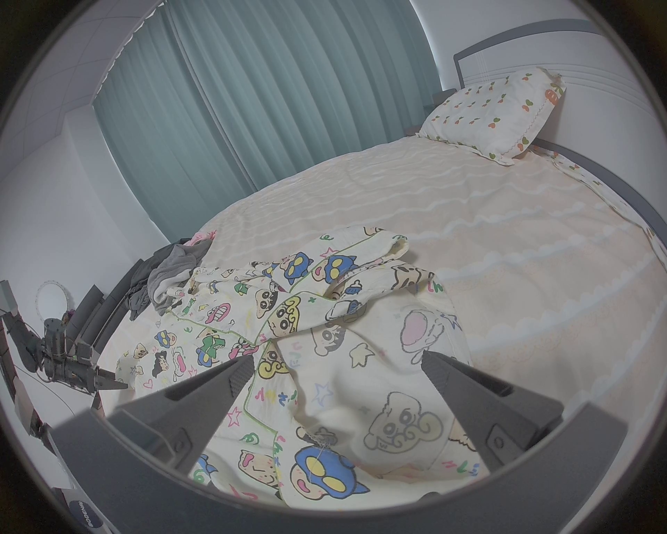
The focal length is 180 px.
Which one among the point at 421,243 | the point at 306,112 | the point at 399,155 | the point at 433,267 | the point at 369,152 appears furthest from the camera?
the point at 306,112

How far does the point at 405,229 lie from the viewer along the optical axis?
25.0 centimetres

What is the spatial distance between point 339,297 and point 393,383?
3.62 inches

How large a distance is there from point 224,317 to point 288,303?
151 millimetres

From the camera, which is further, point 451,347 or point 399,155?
point 399,155

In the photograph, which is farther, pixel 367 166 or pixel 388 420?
pixel 367 166

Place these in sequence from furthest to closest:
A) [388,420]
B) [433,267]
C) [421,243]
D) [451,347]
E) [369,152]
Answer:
[369,152]
[421,243]
[433,267]
[451,347]
[388,420]

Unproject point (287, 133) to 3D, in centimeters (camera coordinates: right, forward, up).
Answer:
(-35.1, 116.4, 102.7)

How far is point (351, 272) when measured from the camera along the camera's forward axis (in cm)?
18.1

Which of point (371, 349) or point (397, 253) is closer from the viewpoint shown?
point (371, 349)

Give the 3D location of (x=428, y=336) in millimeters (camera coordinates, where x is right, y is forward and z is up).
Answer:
(77, 130, -56)

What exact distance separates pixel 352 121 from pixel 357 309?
1445 mm

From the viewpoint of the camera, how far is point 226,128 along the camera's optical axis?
3.608ft

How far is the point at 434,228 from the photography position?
0.23 meters

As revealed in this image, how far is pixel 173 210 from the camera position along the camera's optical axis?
1655 millimetres

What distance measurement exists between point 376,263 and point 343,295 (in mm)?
47

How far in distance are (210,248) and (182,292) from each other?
264 millimetres

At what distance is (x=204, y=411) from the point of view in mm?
46

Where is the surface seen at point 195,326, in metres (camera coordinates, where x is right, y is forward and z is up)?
(-0.240, 0.257, -0.104)

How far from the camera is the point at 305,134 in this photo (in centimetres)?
116.9

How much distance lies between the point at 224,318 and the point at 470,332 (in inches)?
12.19

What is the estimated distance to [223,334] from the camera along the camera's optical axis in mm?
217

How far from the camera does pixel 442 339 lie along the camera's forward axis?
0.405 feet
